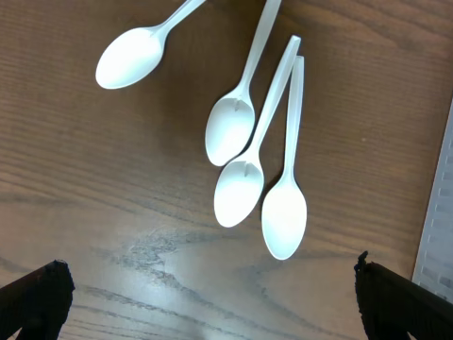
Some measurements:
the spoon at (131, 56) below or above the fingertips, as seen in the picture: above
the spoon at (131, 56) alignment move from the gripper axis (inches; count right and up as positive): [-2.4, 1.8]
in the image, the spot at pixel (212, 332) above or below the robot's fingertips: below
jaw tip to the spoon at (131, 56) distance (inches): 7.9
